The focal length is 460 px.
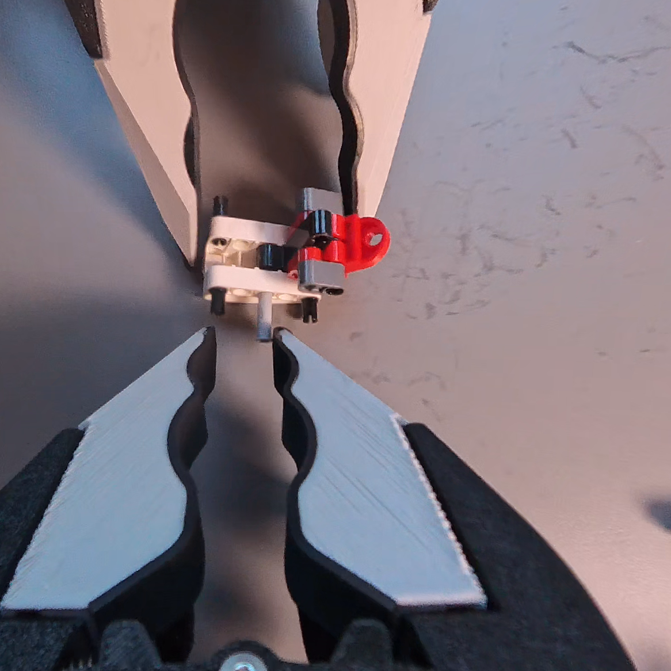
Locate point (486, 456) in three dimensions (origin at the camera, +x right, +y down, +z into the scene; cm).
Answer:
(4.7, 4.1, 16.4)

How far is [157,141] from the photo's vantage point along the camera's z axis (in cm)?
13.0

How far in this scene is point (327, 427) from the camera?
9.5 centimetres

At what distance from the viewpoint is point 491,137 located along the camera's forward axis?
0.194 m

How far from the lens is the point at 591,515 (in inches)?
6.45

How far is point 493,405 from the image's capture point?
169 millimetres

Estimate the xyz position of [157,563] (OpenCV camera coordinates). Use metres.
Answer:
(-0.026, 0.033, 0.061)

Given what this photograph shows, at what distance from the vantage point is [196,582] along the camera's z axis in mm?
68

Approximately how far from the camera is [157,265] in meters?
0.163

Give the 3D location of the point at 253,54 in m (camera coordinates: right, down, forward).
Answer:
(-0.035, -0.109, 0.190)

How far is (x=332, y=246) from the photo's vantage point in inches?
5.88

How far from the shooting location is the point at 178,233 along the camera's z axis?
0.150m
